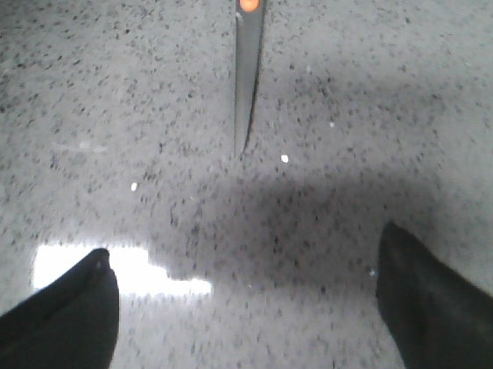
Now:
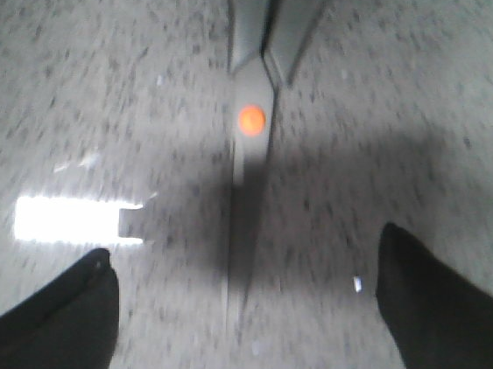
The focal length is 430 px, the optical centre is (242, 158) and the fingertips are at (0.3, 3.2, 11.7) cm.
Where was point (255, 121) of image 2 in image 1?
[252, 1]
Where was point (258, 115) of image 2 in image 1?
out of view
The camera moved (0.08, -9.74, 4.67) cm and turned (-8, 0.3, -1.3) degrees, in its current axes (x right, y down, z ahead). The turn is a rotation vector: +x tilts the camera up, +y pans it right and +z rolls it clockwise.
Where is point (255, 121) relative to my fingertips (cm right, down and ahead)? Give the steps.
In image 1: (252, 1)
Lens distortion: small
Without the rotation = (252, 1) rotated by (8, -0.3, 1.3) degrees = (255, -71)
Disparity in y = -71 − 121 = -192 px
Pixels from centre = -71 − 158 = -229 px
Depth = (focal length × move down − pixels from centre × move ahead) ÷ disparity = (430 × (-9.74) − (-229) × 4.67) ÷ (-192) = (-4188.2 − (-1069.43)) ÷ (-192) = -3118.77 ÷ (-192) = 16.2 cm
Right of the camera = (x − centre x) × depth ÷ focal length = (255 − 242) × 16.2 ÷ 430 = 0.5 cm
Down from the camera = (y − centre y) × depth ÷ focal length = (121 − 158) × 16.2 ÷ 430 = -1.4 cm
Offset = (right, down, depth) − fingertips = (0.5, -1.4, 16.2) − (0.3, 3.2, 11.7) = (0.2, -4.6, 4.5) cm
Between the fingers? no
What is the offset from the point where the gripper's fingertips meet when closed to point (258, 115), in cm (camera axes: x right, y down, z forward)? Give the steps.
In image 1: out of view, so can't triangulate
Estimated depth ≈ 16.1 cm
Right of the camera = (x − centre x) × depth ÷ focal length = (258 − 242) × 16.1 ÷ 430 = 0.6 cm
Down from the camera = (y − centre y) × depth ÷ focal length = (115 − 158) × 16.1 ÷ 430 = -1.6 cm
Offset = (right, down, depth) − fingertips = (0.6, -1.6, 16.1) − (0.3, 3.2, 11.7) = (0.3, -4.8, 4.4) cm
Between the fingers? no
